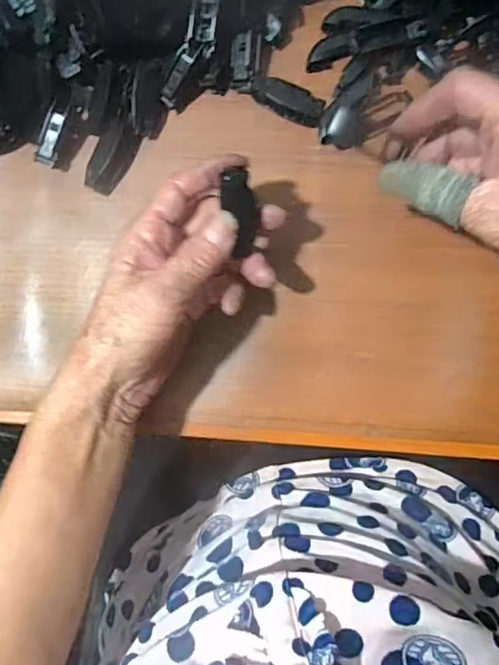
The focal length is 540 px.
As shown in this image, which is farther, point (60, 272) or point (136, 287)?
point (60, 272)

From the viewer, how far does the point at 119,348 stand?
266mm

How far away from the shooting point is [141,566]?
1.487ft

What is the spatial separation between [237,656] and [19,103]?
35.2cm

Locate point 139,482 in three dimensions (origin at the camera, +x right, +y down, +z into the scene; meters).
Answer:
(-0.098, 0.130, 0.491)

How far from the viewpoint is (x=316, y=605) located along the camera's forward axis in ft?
1.057

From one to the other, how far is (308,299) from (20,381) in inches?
7.96

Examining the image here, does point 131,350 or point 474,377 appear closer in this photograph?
point 131,350

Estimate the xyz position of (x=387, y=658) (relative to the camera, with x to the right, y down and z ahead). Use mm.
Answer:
(68, 161, 297)

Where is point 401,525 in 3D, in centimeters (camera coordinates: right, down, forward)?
(10.5, 13.4, 40.8)

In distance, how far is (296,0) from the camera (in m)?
0.346

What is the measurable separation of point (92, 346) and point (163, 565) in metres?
0.241

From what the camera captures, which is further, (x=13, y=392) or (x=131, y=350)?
(x=13, y=392)

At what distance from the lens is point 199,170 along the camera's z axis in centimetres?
29.0

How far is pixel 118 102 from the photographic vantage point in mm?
339

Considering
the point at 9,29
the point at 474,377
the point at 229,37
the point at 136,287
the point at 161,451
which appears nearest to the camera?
the point at 136,287

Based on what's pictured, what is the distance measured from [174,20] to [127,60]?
3.9cm

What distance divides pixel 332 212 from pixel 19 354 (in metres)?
0.232

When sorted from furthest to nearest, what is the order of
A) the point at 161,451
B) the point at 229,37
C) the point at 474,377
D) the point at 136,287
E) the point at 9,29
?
the point at 161,451 > the point at 474,377 > the point at 229,37 > the point at 9,29 > the point at 136,287

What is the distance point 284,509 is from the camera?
41.3 centimetres

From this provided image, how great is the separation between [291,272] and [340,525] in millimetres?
176

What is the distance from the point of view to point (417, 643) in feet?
1.002

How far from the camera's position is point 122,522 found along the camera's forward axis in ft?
1.586
